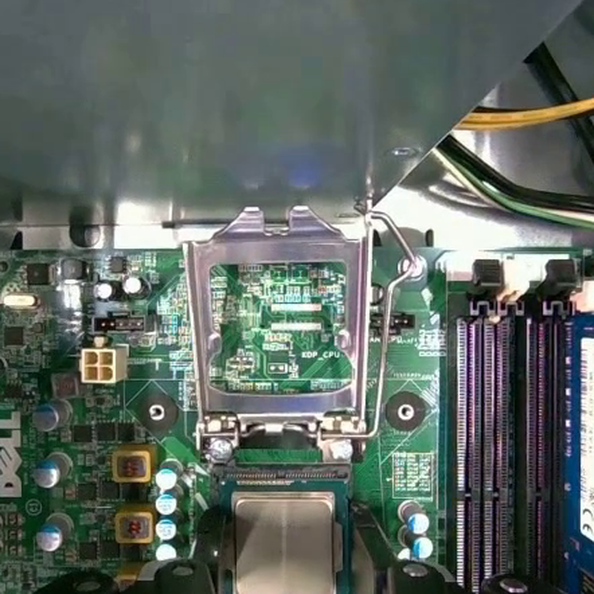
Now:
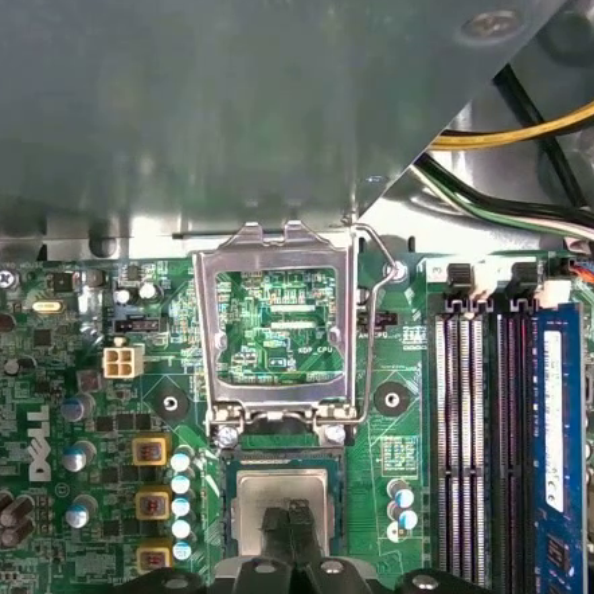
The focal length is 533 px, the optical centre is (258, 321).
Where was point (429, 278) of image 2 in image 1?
[449, 277]
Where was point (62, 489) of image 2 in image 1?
[34, 507]
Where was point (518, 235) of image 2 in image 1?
[548, 231]
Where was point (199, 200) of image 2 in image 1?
[193, 183]
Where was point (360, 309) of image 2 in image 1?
[373, 310]
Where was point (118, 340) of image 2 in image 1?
[99, 340]
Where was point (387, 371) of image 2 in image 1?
[401, 380]
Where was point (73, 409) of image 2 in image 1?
[46, 416]
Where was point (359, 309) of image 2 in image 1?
[372, 310]
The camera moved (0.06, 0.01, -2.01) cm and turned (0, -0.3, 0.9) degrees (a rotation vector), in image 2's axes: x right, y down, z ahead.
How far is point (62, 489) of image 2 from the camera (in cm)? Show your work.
In image 1: (34, 507)
Lens distortion: small
With the camera's turn undone = (34, 507) rotated by (0, 0.3, -0.9) degrees = (40, 510)
Shift in x = 40 − 62 = -22 px
Pixels from centre = 40 − 258 = -218 px
Depth = (focal length × move right − pixels from centre × move ahead) / shift = (533 × 0.06 − (-218) × (-2.01)) / (-22) = (31.98 − 438.18) / (-22) = -406.2 / (-22) = 18.5 cm
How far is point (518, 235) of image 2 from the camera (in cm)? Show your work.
In image 1: (548, 231)
Lens distortion: small
With the camera's turn undone = (548, 231) rotated by (0, 0.3, -0.9) degrees = (550, 226)
Shift in x = 550 − 518 = 32 px
Pixels from centre = 550 − 258 = 292 px
Depth = (focal length × move right − pixels from centre × move ahead) / shift = (533 × 0.06 − 292 × (-2.01)) / 32 = (31.98 − (-586.92)) / 32 = 618.9 / 32 = 19.3 cm
